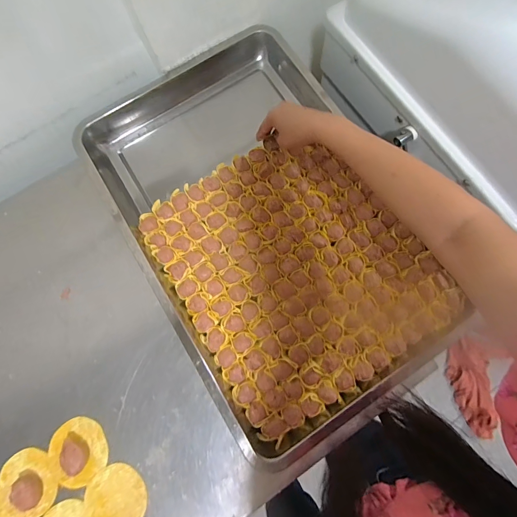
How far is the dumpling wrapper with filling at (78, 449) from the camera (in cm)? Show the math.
Opposite edges: (77, 416), (77, 490)
True size: about 10.1 cm
Size in the image = 490 - 416 = 74 px
Focal length: about 340 px
Depth = focal length * true size / size in the image = 340 * 10.1 / 74 = 46.4 cm
